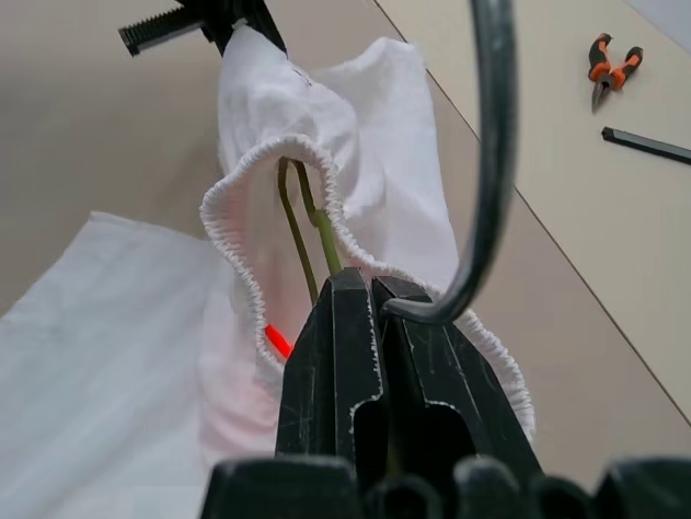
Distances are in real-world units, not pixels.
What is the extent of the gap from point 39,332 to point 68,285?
0.031 m

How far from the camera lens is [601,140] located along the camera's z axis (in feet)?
1.277

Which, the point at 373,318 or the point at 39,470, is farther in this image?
the point at 39,470

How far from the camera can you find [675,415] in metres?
0.274

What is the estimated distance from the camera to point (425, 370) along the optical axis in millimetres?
63

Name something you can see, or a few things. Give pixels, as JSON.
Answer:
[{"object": "wire hanger", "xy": [329, 242]}]

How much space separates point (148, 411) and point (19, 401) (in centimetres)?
6.5

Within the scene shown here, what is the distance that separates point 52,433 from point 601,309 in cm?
34.9

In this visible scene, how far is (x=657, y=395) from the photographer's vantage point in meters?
0.279

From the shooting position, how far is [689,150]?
0.396 metres

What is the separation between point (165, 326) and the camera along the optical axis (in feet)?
0.799

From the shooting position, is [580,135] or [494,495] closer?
[494,495]

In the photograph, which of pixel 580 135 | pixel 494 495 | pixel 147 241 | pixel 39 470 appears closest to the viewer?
pixel 494 495

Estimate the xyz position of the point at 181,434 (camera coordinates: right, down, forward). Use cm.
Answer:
(-8.2, 8.7, 21.3)

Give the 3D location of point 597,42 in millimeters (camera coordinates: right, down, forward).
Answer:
(257, -222, 437)

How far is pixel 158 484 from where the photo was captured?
0.200 metres

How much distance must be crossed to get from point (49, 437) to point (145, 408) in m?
0.045

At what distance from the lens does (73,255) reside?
261 mm
